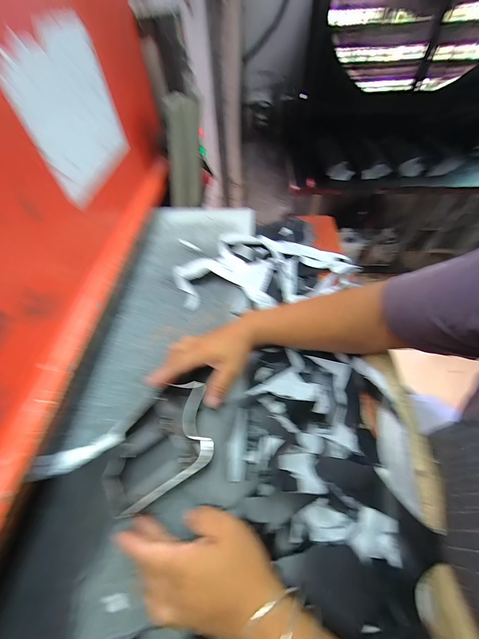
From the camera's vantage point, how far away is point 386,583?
0.841 ft

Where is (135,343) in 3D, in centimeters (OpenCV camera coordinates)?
(-17.8, 4.1, 42.3)

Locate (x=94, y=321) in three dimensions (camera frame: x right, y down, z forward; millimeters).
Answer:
(-223, 3, 382)

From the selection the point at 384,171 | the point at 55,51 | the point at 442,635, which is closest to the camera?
the point at 442,635

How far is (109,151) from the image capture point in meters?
0.440

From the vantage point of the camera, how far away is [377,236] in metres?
1.886

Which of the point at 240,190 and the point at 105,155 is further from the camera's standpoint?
the point at 240,190

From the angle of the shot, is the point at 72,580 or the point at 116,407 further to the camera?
the point at 116,407

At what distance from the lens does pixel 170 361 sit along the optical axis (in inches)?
13.11

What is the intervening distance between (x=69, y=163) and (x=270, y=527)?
526 millimetres

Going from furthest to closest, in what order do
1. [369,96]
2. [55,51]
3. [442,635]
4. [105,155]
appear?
[369,96], [105,155], [55,51], [442,635]

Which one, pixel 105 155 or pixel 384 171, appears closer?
pixel 105 155

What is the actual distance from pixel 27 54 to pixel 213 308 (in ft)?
1.269

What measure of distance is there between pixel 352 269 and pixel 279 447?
36.8 cm

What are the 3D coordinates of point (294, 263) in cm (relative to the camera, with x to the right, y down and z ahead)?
(12.3, -12.4, 55.2)

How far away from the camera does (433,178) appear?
4.307ft

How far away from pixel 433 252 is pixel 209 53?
1830 millimetres

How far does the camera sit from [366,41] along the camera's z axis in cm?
124.3

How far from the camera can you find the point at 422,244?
1.816m

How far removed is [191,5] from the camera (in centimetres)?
98.5

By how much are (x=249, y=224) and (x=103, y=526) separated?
61.7 centimetres

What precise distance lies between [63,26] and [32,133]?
0.558 feet

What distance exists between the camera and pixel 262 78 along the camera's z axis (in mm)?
1207
